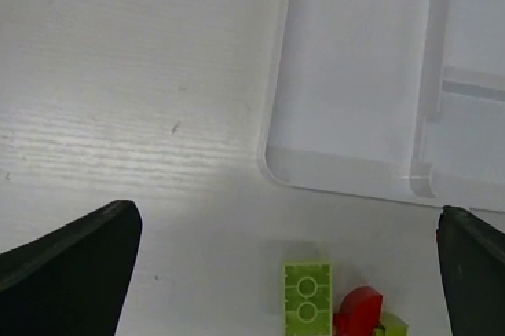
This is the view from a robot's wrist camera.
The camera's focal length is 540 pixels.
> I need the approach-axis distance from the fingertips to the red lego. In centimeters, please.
5.3
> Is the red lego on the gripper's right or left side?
right
